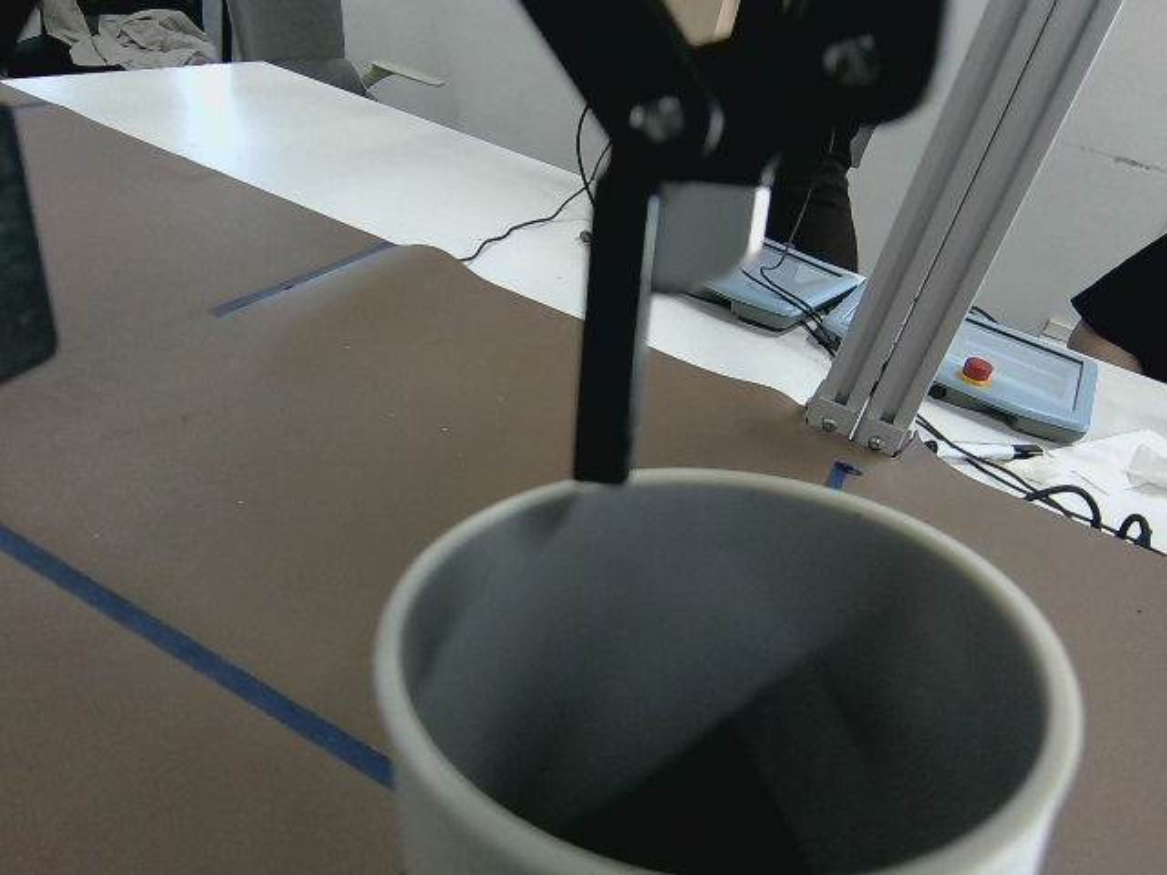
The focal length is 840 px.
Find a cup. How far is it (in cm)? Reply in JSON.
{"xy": [682, 673], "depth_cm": 14.8}
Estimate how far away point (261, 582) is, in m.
0.368
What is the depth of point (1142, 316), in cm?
130.6
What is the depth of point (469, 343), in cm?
59.1
